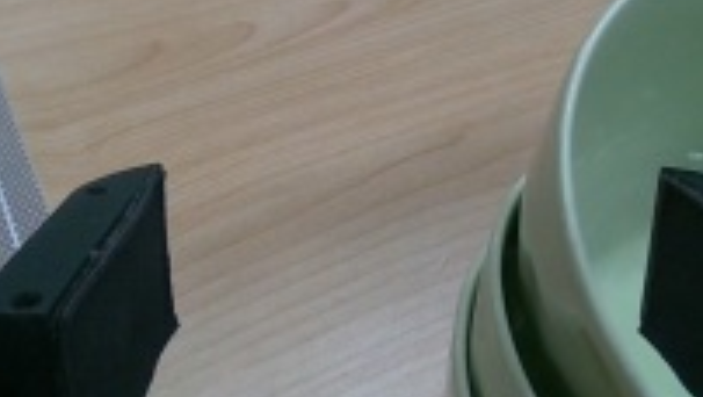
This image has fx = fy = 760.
What distance is the surface at column 356, row 290 from the camera at? Tell me briefly.
Answer: The range from the camera to the surface at column 356, row 290 is 25.0 centimetres.
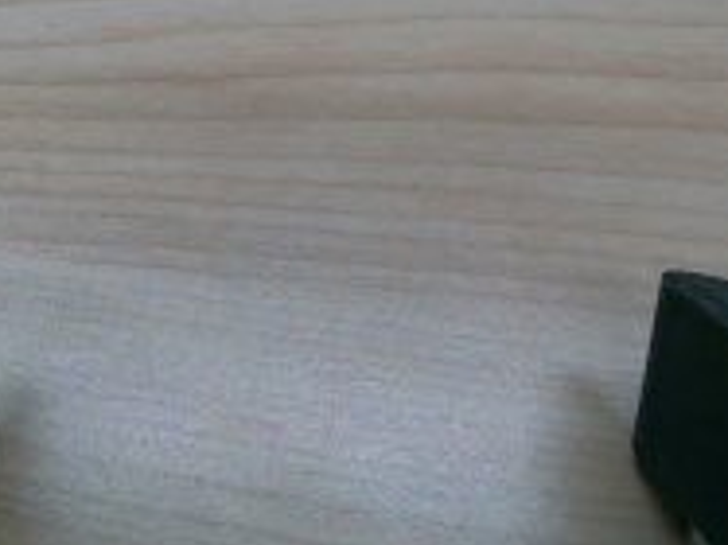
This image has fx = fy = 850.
What distance is the surface at column 79, row 445 from the camera at? Tell me briefly.
Answer: The range from the camera to the surface at column 79, row 445 is 9.8 centimetres.
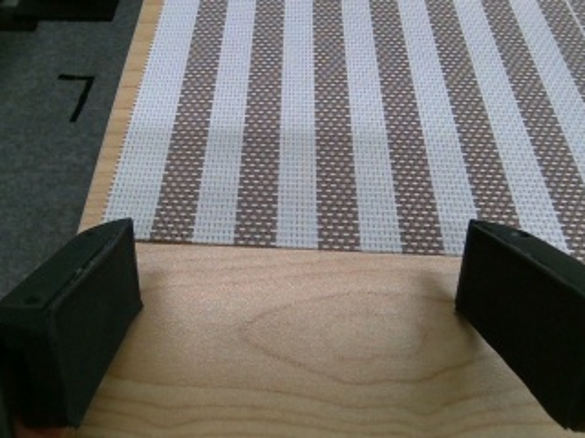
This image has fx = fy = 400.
What distance is the surface at column 141, row 327 from the camera at? Tell me briefly.
Answer: The range from the camera to the surface at column 141, row 327 is 9.3 centimetres.
